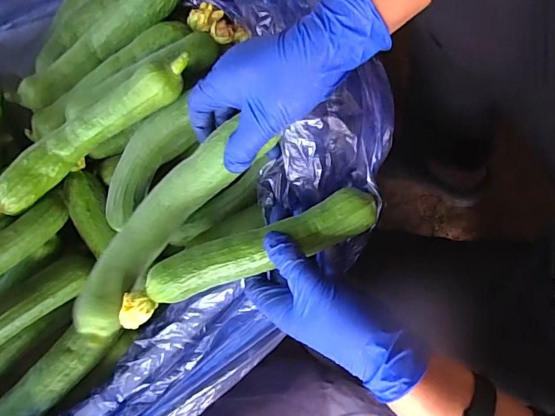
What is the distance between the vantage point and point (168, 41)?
0.42 m

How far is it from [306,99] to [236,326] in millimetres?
222

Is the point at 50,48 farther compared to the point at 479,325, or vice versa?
the point at 50,48

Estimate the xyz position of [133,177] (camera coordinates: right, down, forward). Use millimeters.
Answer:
(-136, -29, 395)

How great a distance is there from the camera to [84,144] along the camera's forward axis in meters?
0.39

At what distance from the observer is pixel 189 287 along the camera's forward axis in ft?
1.10

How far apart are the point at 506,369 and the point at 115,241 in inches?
14.45

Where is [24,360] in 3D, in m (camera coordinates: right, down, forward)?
(-0.257, 0.156, 0.427)

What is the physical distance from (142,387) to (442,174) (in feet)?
1.73

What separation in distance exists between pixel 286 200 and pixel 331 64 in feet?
0.44

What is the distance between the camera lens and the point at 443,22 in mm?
394

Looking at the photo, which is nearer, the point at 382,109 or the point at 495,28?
the point at 382,109

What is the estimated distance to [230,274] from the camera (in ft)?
1.11

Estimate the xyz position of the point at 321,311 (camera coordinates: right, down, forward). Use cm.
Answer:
(3.2, 7.5, 30.2)

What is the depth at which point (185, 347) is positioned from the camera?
39.1 centimetres

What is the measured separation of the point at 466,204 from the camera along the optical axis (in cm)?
72.0

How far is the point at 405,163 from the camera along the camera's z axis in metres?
0.67

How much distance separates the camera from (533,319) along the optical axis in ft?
1.28

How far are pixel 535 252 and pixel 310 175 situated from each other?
260mm

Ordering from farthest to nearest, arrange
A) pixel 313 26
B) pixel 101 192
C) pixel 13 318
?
pixel 101 192 → pixel 13 318 → pixel 313 26

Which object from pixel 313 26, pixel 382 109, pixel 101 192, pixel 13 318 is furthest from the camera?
pixel 101 192

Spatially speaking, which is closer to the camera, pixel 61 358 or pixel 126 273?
pixel 126 273

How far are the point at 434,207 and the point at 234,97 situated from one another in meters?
0.54
